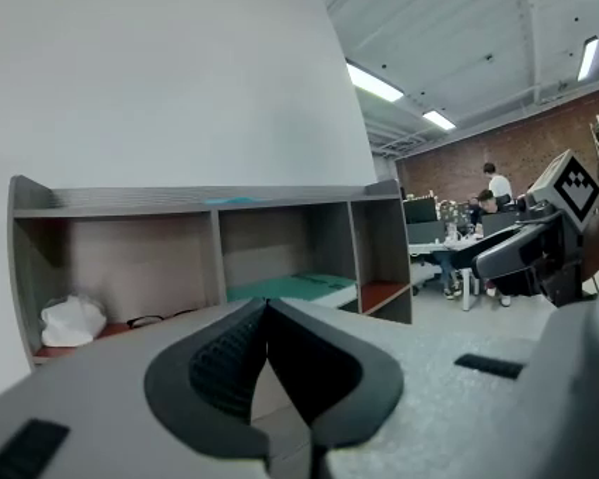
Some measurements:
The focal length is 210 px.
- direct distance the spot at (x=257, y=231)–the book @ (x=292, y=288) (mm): 154
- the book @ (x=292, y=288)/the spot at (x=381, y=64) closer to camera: book @ (x=292, y=288)
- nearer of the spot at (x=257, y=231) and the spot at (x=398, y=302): spot at (x=257, y=231)
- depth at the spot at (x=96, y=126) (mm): 267
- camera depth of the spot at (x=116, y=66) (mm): 266
